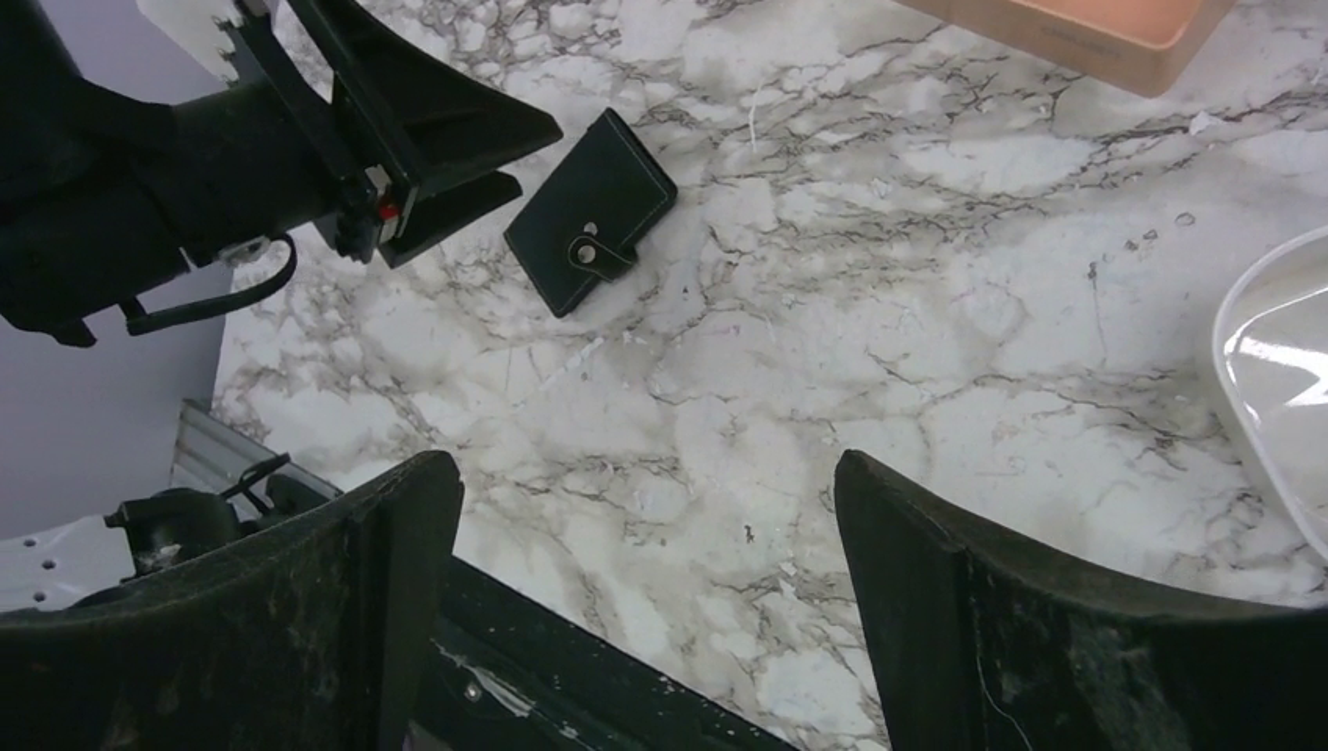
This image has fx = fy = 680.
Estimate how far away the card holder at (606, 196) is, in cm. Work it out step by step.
Actual size ≈ 10.5 cm
Edges: (536, 285), (647, 153)
Apparent size = √((647 − 536)² + (285 − 153)²) = 172 px
Distance from the camera = focal length × actual size ÷ apparent size = 680 × 10.5 ÷ 172 = 41.5 cm
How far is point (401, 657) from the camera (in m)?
0.117
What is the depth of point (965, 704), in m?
0.084
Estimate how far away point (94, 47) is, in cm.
56.9
